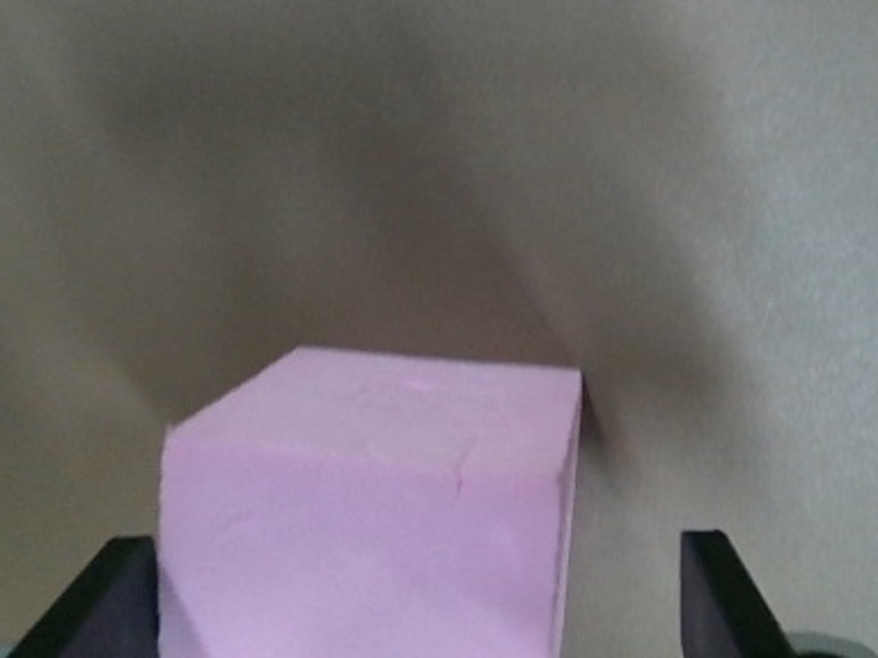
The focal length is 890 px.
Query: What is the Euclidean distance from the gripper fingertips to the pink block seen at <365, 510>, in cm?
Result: 4.0 centimetres.
